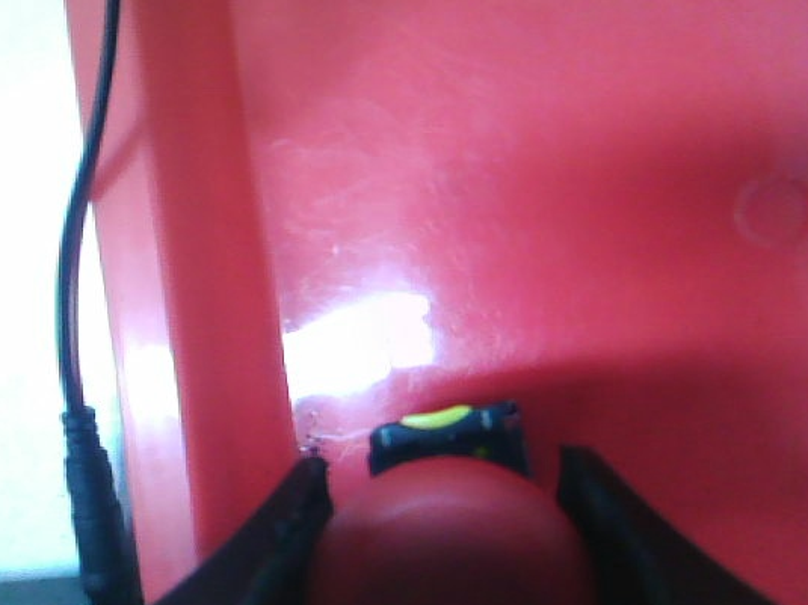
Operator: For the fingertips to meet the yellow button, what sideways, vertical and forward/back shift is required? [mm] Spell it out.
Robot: Left one millimetre, up five millimetres, forward twenty-two millimetres.
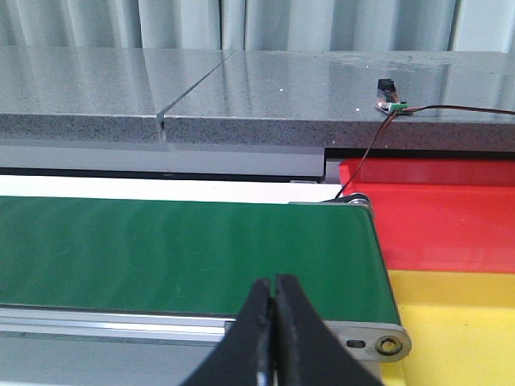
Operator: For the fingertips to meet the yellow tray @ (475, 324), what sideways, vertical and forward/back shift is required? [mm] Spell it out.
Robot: Right one hundred sixty-four millimetres, down one hundred fifty-one millimetres, forward one hundred ninety-three millimetres.
